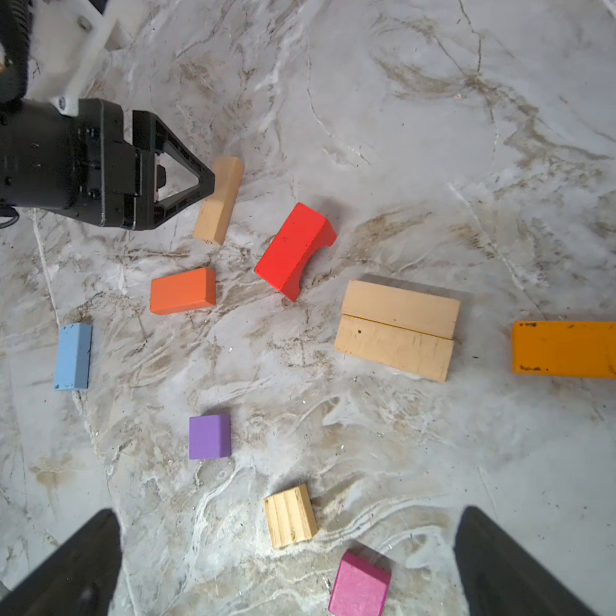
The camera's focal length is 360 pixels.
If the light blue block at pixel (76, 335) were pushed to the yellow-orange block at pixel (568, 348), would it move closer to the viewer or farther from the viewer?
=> Closer.
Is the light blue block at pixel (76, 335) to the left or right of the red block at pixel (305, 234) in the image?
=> Left.
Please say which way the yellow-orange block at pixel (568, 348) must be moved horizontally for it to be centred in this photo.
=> Left.
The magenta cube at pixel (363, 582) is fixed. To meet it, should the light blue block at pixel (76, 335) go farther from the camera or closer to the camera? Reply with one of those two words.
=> Closer.
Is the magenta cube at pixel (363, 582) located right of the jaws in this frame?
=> Yep.
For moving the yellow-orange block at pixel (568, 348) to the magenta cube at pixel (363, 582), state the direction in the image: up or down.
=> Down.
